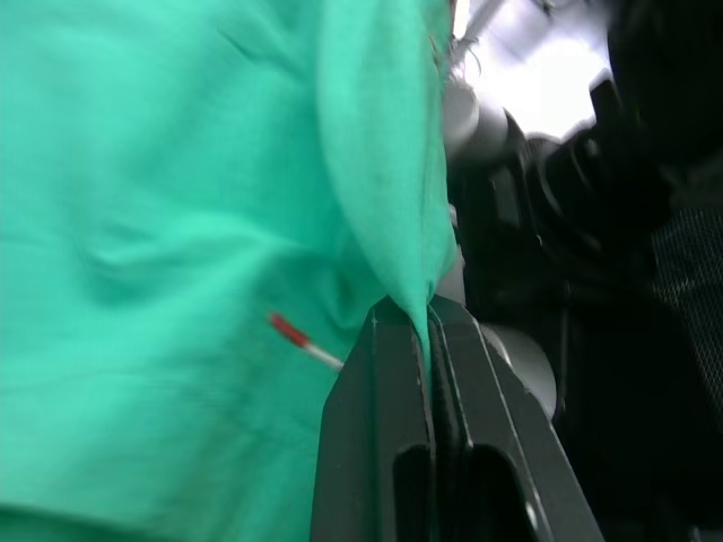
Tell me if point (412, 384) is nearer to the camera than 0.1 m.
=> yes
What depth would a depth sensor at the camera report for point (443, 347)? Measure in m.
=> about 0.071 m
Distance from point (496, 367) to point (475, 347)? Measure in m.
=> about 0.005 m
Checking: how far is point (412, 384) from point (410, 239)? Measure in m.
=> about 0.026 m
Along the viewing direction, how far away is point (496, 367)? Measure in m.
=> about 0.069 m
